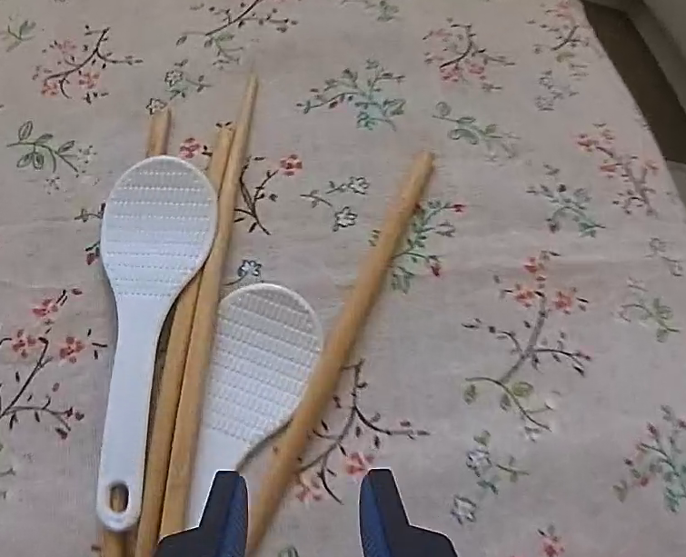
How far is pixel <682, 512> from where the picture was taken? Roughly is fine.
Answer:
approximately 195 mm
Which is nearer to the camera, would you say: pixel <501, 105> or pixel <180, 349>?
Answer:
pixel <180, 349>
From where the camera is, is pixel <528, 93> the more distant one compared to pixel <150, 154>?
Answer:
yep
